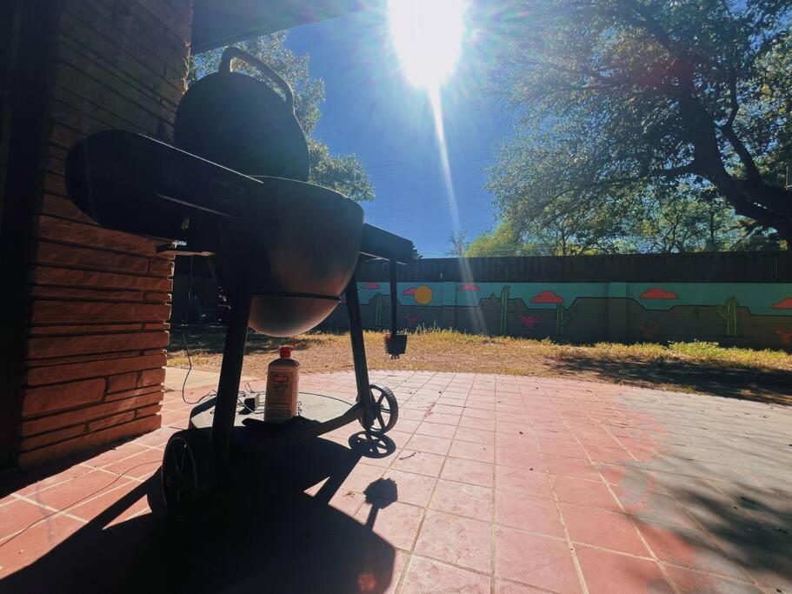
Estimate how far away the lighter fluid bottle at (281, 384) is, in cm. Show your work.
Opposite edges: (284, 345), (280, 422)
Actual size ≈ 37.6 cm
Size in the image = √((284 − 280)² + (422 − 345)²) = 77 px
Focal length ≈ 350 px
Depth = focal length × actual size / size in the image = 350 × 37.6 / 77 = 170.9 cm
